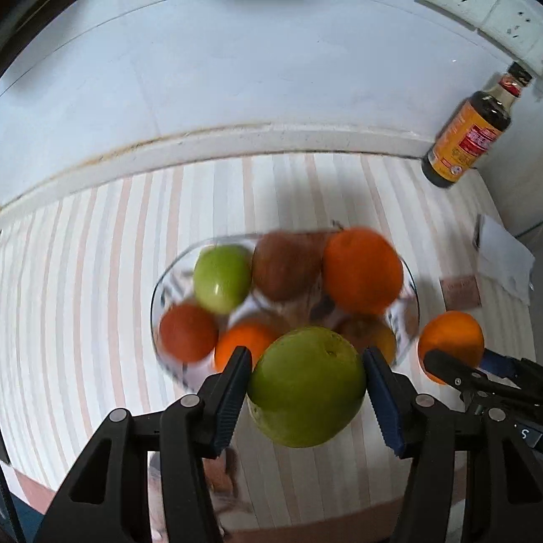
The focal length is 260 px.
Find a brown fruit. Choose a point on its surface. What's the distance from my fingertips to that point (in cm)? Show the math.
Where the fingertips would meet: pixel (305, 351), depth ≈ 13.1 cm
Brown fruit: pixel (286, 259), depth ≈ 20.3 cm
Forward = object depth − fingertip depth = 20.3 − 13.1 = 7.2 cm
Right of the fingertips ≈ -1.5 cm
Down from the fingertips ≈ -5.5 cm
Total distance = √(forward² + right² + down²) = √(7.2² + (-1.5)² + (-5.5)²) = 9.2 cm
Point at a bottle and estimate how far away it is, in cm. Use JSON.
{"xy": [483, 117], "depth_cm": 20.4}
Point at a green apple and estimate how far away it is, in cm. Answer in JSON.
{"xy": [307, 387], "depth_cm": 8.9}
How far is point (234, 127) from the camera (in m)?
0.27
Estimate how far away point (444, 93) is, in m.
0.23
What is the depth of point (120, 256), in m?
0.25
